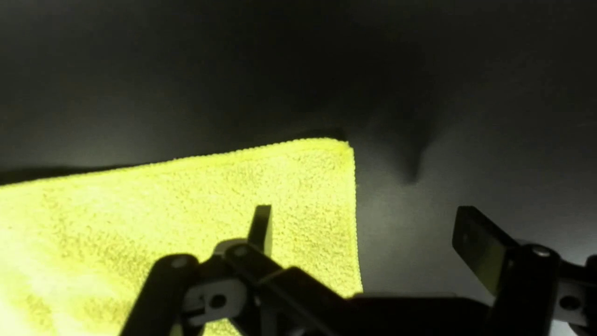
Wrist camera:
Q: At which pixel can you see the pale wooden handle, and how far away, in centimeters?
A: I don't see a pale wooden handle.
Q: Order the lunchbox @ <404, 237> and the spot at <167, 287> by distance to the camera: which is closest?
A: No lunchbox in view, so I can't say.
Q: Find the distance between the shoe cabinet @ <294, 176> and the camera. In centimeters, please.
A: I can't tell, because I don't see any shoe cabinet.
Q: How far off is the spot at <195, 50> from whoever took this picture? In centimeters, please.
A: ~16 centimeters
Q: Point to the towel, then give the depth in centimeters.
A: <302, 186>, 18 centimeters
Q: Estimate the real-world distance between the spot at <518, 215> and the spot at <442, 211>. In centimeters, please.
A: ~4 centimeters
